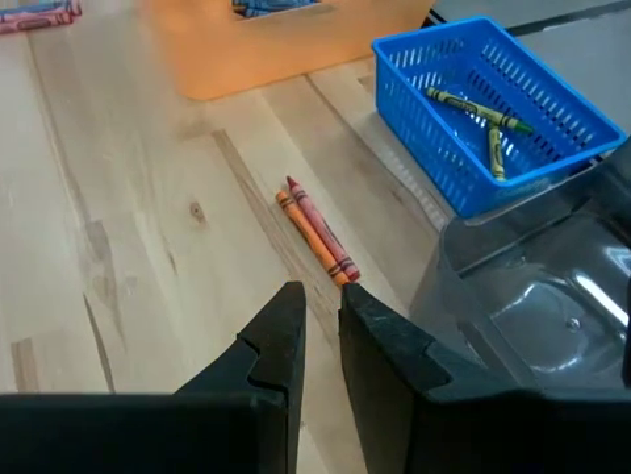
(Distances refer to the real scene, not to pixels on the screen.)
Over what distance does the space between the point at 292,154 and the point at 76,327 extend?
18.9 cm

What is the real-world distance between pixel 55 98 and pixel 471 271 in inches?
13.66

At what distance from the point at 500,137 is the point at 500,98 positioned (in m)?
0.03

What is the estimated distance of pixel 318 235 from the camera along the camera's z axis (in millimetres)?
282

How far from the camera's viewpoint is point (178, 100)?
0.35 meters

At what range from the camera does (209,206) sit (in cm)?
29.4

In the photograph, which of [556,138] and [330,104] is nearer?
[556,138]

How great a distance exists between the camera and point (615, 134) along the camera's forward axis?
0.952ft

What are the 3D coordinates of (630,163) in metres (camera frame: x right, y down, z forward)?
(0.201, -0.047, 0.284)

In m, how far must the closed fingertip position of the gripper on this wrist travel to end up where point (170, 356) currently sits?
0.16

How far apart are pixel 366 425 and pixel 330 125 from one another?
293 mm

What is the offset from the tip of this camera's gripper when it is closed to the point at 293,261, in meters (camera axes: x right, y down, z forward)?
(-0.018, -0.002, 0.169)

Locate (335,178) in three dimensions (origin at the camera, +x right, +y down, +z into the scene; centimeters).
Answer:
(1.5, -4.4, 32.0)

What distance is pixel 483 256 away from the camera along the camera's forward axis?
291 mm

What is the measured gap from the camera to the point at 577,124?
310 millimetres

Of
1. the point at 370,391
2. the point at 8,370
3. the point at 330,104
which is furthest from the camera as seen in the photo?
the point at 330,104

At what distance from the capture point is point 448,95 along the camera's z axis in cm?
36.4

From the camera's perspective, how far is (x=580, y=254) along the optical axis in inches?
11.93

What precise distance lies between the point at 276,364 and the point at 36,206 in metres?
0.28

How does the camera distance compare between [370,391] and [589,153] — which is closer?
[370,391]

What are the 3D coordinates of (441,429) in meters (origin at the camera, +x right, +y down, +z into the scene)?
(0.016, 0.025, 0.057)

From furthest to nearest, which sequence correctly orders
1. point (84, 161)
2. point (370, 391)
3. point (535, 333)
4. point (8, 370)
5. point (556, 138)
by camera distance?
point (556, 138) > point (84, 161) > point (535, 333) > point (8, 370) > point (370, 391)

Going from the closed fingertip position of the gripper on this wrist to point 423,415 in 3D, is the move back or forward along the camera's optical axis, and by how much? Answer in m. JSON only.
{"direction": "back", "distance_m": 0.048}

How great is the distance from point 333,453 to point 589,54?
7.499 feet

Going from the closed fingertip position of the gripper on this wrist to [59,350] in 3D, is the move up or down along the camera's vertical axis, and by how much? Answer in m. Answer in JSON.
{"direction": "down", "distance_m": 0.046}

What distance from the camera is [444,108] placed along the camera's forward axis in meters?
0.37
